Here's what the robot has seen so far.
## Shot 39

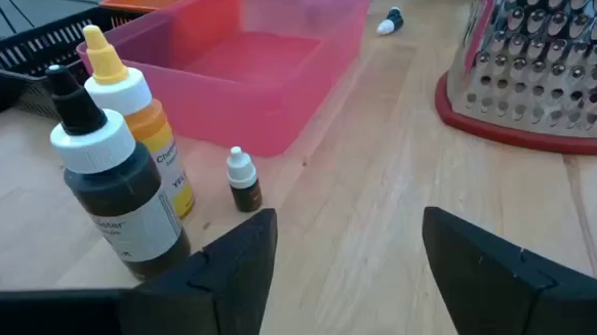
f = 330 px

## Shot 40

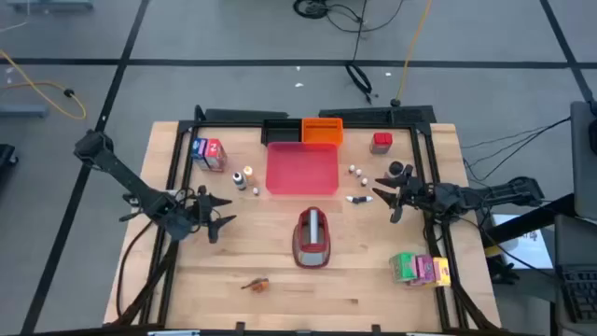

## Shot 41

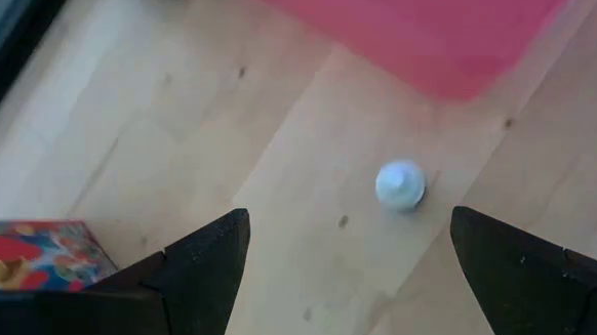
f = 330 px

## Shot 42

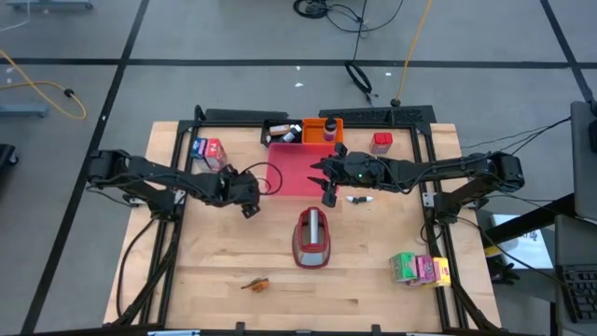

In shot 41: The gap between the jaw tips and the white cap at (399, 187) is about 2.1 cm.
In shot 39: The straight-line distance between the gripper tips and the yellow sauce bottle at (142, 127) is 12.4 cm.
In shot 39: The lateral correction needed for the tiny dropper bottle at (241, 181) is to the left.
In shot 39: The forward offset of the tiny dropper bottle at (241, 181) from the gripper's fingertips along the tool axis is 9.3 cm.
